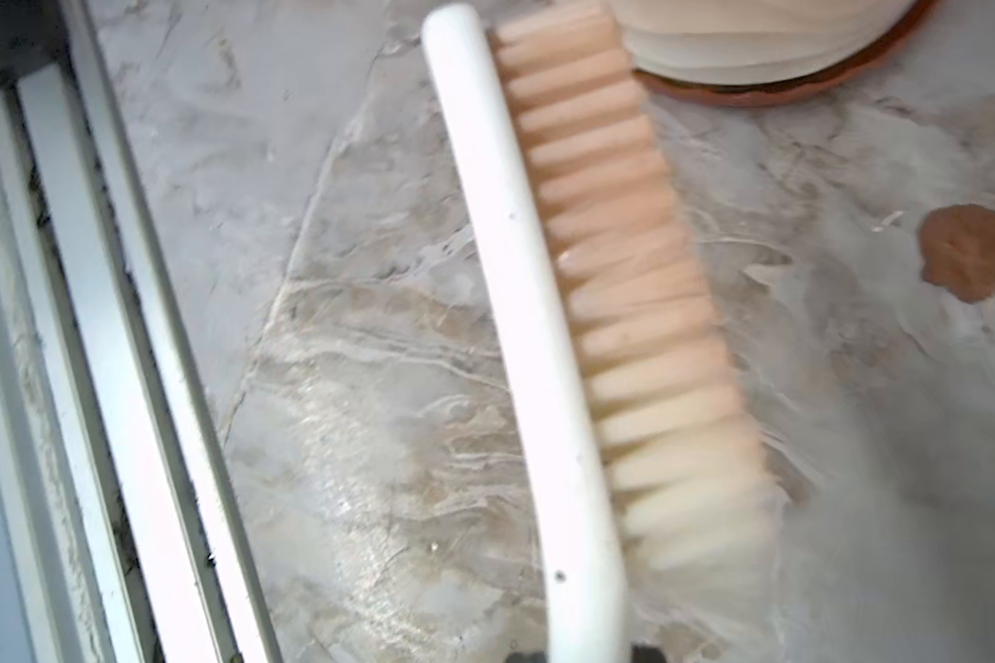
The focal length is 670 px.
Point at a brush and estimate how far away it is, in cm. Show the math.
Position in the image: (649, 486)
Opposite edges: (523, 454), (752, 421)
Size in the image = sqrt((752 - 523)^2 + (454 - 421)^2) = 231 px
Actual size: about 3.2 cm
Depth = focal length * actual size / size in the image = 670 * 3.2 / 231 = 9.3 cm
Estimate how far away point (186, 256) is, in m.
0.313
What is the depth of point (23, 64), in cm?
33.8
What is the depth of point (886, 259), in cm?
29.4
